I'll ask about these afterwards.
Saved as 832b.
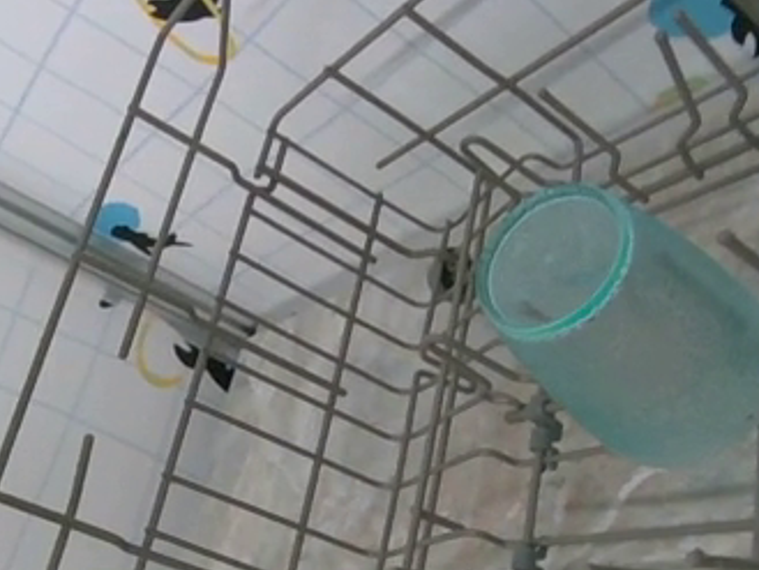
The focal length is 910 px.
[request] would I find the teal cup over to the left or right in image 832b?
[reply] right
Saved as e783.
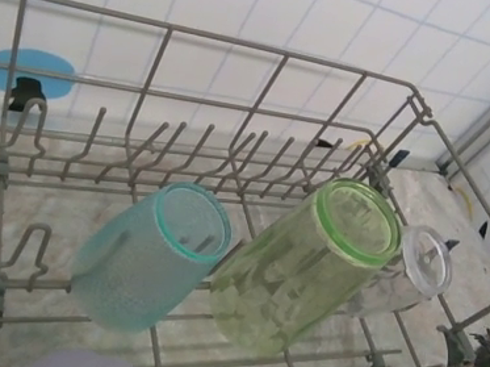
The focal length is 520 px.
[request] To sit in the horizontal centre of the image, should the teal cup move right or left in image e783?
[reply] right
